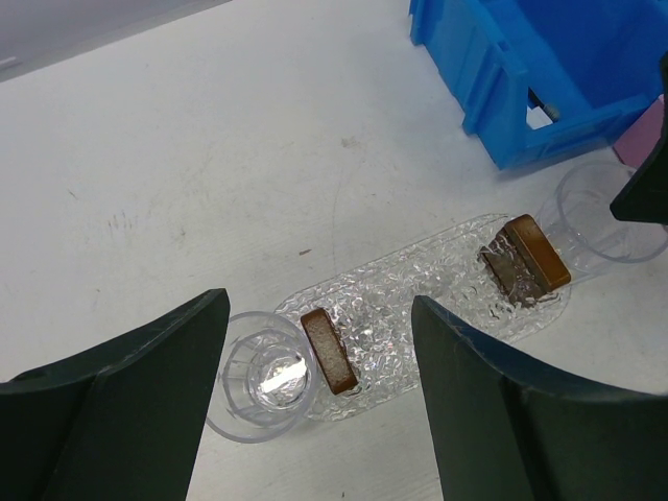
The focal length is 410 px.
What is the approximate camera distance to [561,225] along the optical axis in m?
0.385

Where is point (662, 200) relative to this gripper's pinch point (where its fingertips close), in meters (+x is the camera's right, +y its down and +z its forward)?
(0.188, -0.047, 0.075)

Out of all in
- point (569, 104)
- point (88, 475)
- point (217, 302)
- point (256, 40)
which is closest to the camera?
point (88, 475)

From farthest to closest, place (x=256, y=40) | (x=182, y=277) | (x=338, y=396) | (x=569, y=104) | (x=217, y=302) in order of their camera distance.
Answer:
(x=256, y=40), (x=569, y=104), (x=182, y=277), (x=338, y=396), (x=217, y=302)

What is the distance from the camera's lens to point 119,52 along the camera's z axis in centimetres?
48.9

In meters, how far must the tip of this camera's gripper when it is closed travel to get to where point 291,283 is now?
0.236

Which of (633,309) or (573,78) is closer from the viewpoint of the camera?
(633,309)

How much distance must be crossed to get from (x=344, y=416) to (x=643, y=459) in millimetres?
321

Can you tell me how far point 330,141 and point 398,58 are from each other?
13.3 cm

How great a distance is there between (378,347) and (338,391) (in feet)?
0.292

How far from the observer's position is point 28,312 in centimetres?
38.6

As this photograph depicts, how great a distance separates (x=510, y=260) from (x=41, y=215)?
1.489 feet

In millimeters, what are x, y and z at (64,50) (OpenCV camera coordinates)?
(-328, -251, 497)

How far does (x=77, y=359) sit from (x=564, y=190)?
42.9 centimetres

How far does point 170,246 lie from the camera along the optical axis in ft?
1.316

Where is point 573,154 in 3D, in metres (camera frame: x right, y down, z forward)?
(0.245, -0.102, 0.412)

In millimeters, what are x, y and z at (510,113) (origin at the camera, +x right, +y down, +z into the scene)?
(150, -119, 341)

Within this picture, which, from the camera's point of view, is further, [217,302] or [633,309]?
[633,309]

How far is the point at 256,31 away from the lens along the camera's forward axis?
1.603ft

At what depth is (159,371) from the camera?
0.309 feet

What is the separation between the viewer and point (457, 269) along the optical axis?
377mm

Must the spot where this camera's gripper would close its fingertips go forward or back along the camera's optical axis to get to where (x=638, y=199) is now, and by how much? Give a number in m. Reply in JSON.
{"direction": "forward", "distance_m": 0.084}

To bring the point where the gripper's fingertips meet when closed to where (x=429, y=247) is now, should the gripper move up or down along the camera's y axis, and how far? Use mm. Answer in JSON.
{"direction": "up", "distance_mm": 24}

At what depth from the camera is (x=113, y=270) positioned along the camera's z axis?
39.6 cm

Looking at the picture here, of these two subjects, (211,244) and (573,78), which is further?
(573,78)

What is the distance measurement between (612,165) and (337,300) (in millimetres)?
305

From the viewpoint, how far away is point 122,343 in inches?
3.72
